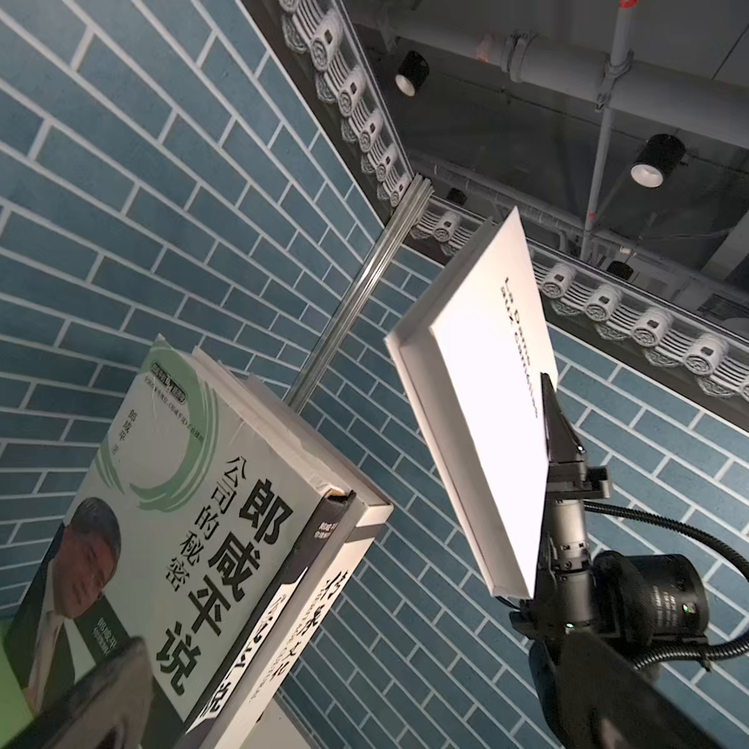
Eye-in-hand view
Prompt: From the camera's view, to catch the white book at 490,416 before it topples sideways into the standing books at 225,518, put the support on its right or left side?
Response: left

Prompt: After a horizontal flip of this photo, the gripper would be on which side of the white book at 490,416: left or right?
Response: right

